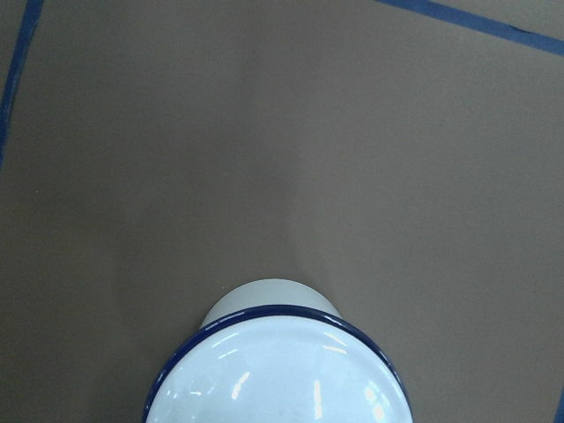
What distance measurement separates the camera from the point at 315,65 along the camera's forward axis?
25.7 cm

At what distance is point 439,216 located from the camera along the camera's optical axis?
0.262 metres

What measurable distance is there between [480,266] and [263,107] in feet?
0.564

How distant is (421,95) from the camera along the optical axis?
10.23 inches

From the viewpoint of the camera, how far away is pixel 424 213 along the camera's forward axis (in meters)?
0.261

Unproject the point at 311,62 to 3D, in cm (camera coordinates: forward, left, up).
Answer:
(25.6, -1.8, 9.5)

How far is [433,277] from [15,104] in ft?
0.923

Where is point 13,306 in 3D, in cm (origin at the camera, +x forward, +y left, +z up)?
(25.1, 16.5, -5.7)

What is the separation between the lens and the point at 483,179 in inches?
10.33

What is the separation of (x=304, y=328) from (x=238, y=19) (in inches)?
7.60

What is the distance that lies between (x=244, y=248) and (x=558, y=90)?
0.742 feet

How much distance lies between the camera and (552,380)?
0.267m

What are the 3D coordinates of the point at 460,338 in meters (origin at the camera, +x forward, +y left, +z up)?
(0.264, -0.115, -0.081)

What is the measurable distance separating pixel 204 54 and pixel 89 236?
13.3 cm

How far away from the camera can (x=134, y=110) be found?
25.2cm

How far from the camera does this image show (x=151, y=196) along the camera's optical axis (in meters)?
0.253

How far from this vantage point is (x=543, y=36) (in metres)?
0.262

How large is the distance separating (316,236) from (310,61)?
110mm
